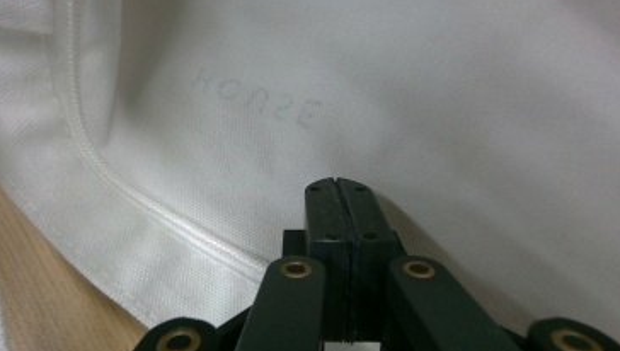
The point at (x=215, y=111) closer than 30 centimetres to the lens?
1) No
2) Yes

2) Yes

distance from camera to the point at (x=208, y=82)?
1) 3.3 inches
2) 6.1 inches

2) 6.1 inches

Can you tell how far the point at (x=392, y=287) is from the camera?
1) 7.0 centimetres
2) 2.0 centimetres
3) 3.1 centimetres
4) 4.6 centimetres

1) 7.0 centimetres

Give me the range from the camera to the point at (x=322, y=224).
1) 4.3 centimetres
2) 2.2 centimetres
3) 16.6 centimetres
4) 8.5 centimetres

4) 8.5 centimetres

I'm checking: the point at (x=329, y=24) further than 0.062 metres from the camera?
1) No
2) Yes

2) Yes

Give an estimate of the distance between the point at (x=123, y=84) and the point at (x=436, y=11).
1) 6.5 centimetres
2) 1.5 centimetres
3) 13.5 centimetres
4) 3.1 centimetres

3) 13.5 centimetres

